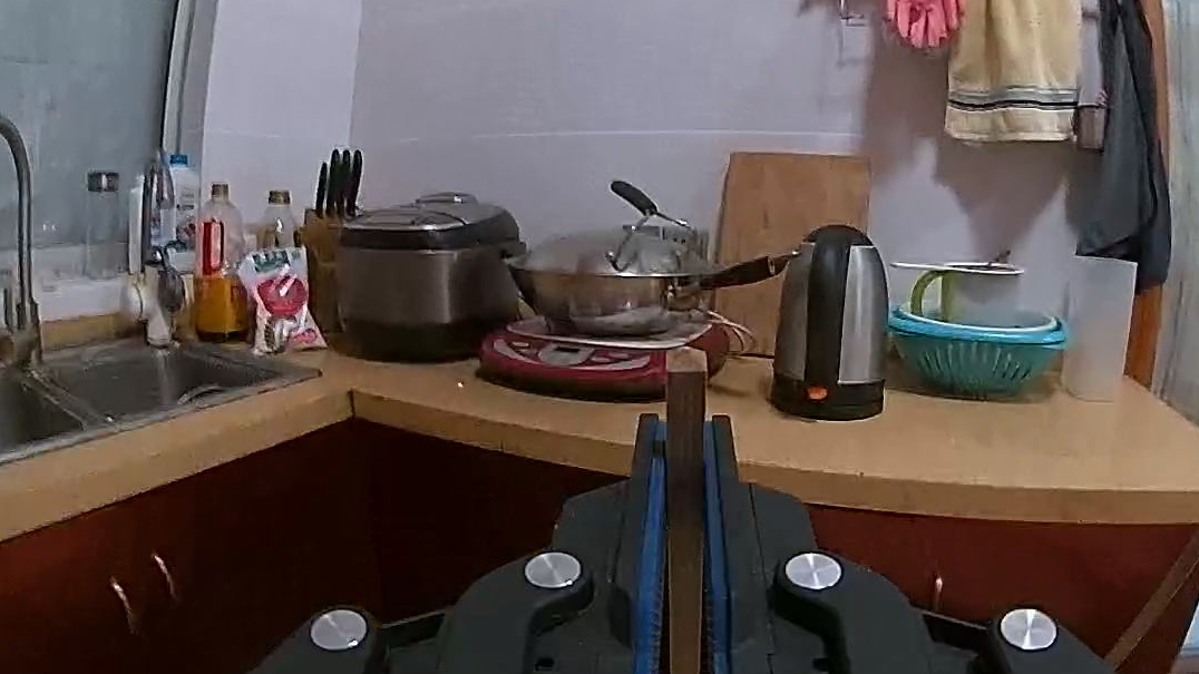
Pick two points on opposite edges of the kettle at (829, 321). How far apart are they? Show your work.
Real size ≈ 13.7 cm
Edge pixels: (778, 319), (886, 324)
Size in pixels = sqrt((886 - 778)^2 + (324 - 319)^2) = 108 px
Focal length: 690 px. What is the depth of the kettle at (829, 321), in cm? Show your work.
Depth = focal length * real size / size in pixels = 690 * 13.7 / 108 = 87.5 cm
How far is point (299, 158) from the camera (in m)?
1.373
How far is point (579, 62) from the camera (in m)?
1.343
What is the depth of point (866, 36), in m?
1.175
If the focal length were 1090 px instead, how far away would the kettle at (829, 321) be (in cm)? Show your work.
Depth = focal length * real size / size in pixels = 1090 * 13.7 / 108 = 138.3 cm
